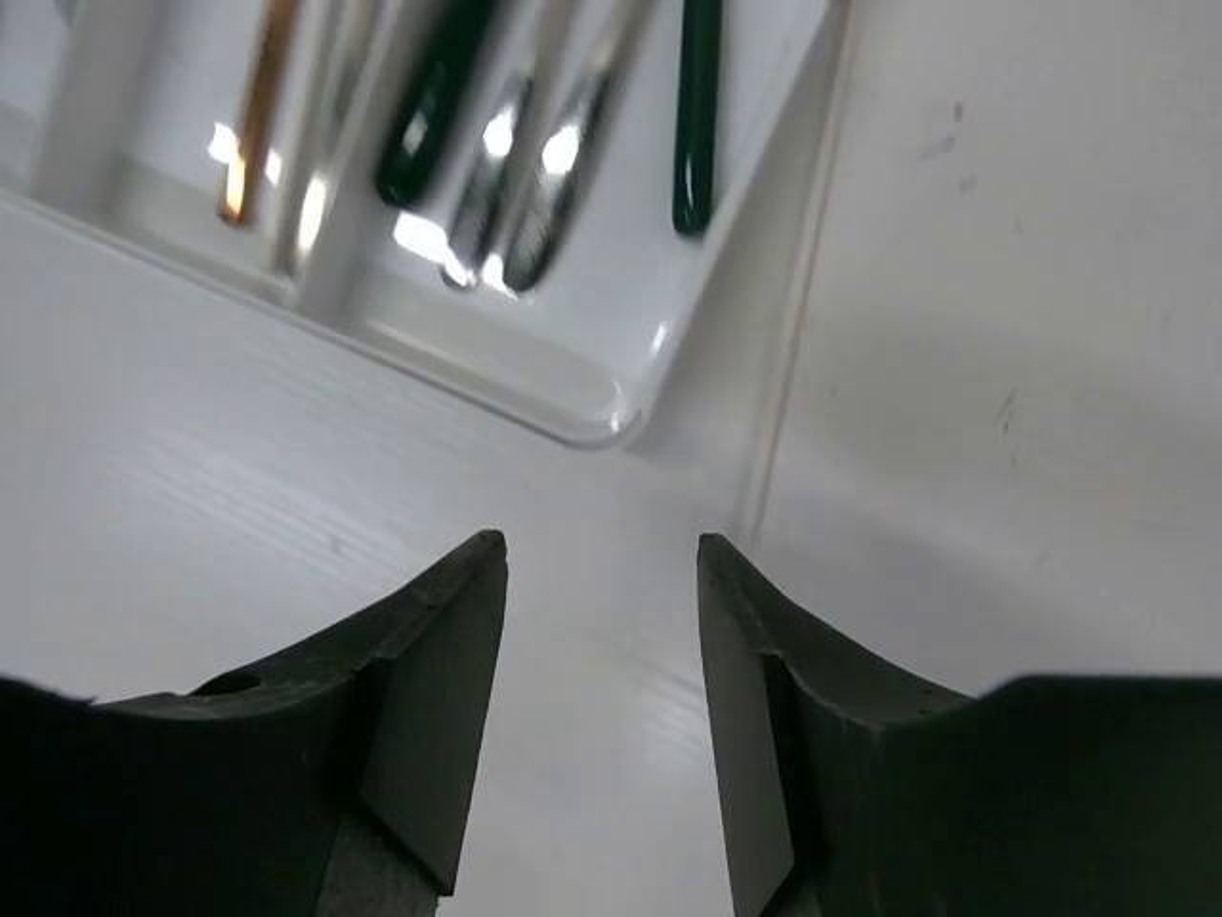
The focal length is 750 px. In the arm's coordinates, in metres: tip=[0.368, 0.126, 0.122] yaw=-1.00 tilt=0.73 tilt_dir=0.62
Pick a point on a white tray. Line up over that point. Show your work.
White tray: pixel (569, 358)
Going straight down, the gripper lands at: (624, 464)
Error right in the image ≈ -0.018 m
Error up in the image ≈ 0.035 m
Image right, in the arm's axes = (cos(yaw), sin(yaw)) = (cos(-1.00), sin(-1.00)) = (0.540, -0.841)
Image up, in the arm's axes = (-sin(yaw), cos(yaw)) = (0.841, 0.540)
Move = error right × image right + error up × image up = -0.018 × (0.540, -0.841) + 0.035 × (0.841, 0.540) = (0.020, 0.034) m
New position = tip + move = (0.368, 0.126) + (0.020, 0.034) = (0.388, 0.160) m
Length of the move = √(0.020² + 0.034²) = 0.039 m
Lined up to begin with (within 0.02 m)? 0.039 ≥ 0.02, so no
